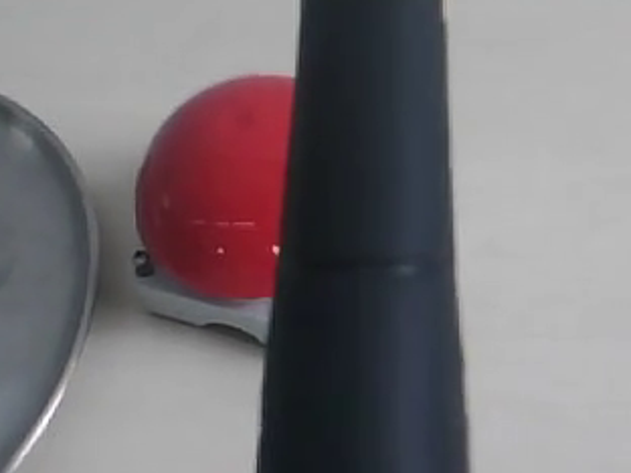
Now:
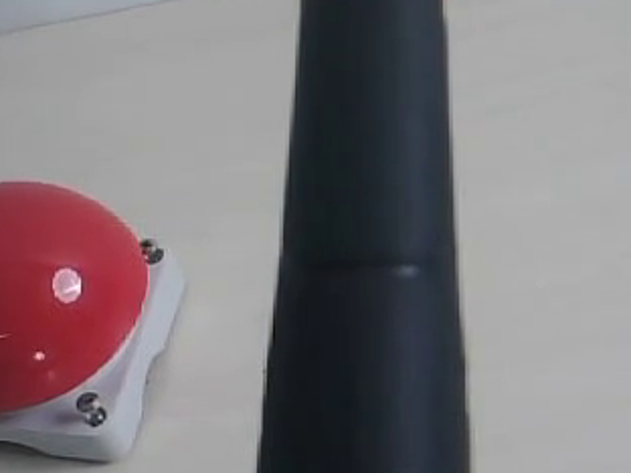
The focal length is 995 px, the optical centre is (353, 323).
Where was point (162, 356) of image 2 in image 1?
hidden
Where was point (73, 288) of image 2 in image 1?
hidden
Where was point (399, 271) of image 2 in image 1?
moved
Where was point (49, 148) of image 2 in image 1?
[290, 45]
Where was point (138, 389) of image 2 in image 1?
hidden
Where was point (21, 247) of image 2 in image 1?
[277, 141]
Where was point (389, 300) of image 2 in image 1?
moved
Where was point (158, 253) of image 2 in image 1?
hidden
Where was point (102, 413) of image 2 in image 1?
hidden
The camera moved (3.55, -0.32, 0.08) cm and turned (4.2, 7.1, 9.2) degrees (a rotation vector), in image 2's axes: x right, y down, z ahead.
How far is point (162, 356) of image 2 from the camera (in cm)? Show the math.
Match in image 1: hidden, so can't triangulate
Depth by eye ≈ 37.8 cm
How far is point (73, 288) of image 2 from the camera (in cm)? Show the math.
Match in image 1: hidden, so can't triangulate
Depth by eye ≈ 33.4 cm
